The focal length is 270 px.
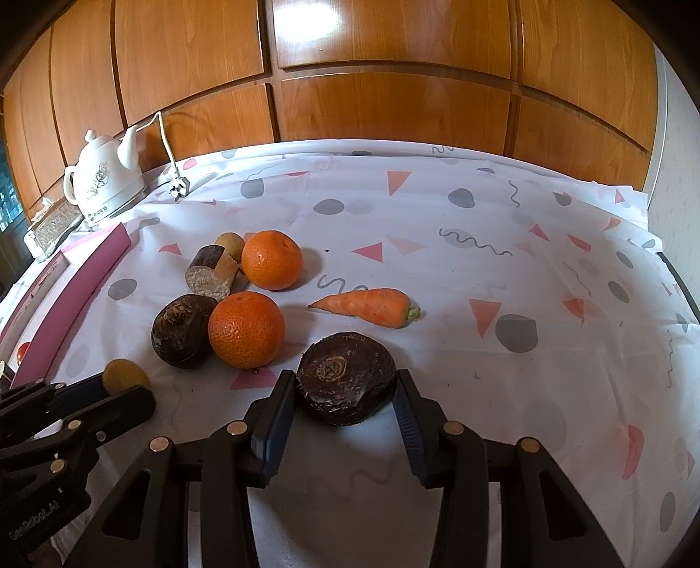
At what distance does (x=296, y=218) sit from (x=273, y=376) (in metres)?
0.161

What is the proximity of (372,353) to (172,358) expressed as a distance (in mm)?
102

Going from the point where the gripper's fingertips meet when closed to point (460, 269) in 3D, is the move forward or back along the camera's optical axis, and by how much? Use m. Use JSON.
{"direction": "forward", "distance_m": 0.049}

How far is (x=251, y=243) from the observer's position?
0.160 meters

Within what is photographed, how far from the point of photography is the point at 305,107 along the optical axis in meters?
0.337

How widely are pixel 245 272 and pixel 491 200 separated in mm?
248

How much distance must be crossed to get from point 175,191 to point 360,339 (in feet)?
1.246

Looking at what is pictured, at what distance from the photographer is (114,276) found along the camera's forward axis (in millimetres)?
189

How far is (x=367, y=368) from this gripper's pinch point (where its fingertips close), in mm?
27

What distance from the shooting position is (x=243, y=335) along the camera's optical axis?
4.42 inches

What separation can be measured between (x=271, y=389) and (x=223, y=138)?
465 mm

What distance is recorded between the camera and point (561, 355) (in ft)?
0.387

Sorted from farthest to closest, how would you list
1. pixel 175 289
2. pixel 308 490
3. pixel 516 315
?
pixel 175 289 → pixel 516 315 → pixel 308 490

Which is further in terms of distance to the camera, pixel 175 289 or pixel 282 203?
pixel 282 203

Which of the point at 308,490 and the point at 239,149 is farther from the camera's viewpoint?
the point at 239,149

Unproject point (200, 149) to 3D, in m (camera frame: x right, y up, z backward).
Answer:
(-0.273, 0.296, -0.396)

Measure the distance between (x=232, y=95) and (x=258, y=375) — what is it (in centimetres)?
45.9

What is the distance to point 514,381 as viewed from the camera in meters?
0.113

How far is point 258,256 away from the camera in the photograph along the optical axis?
0.508 feet

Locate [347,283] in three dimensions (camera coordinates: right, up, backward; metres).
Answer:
(0.002, 0.014, -0.172)

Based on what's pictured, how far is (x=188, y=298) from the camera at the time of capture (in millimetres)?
133

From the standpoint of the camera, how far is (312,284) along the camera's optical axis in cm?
17.3

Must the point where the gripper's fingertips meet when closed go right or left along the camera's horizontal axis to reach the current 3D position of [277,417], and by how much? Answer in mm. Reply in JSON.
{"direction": "left", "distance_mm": 23}

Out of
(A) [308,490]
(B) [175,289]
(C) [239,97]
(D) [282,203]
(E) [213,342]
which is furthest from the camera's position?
(C) [239,97]

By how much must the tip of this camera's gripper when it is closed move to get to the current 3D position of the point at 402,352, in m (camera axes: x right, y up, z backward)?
(0.029, 0.012, -0.003)

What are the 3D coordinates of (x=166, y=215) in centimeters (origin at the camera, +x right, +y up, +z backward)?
(-21.3, 10.7, -25.8)

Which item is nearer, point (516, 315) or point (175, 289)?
point (516, 315)
